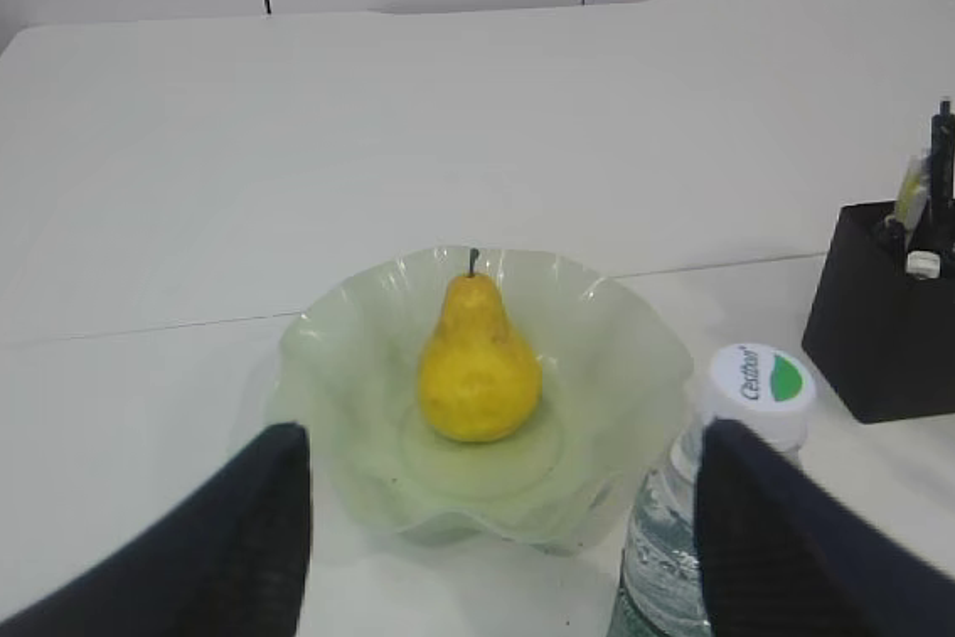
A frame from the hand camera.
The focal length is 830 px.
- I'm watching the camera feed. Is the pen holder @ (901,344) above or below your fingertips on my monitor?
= above
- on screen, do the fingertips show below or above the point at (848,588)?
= above
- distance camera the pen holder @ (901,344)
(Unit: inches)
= 17.3
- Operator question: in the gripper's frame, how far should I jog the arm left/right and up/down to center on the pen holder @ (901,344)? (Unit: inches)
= right 8.4, down 4.9
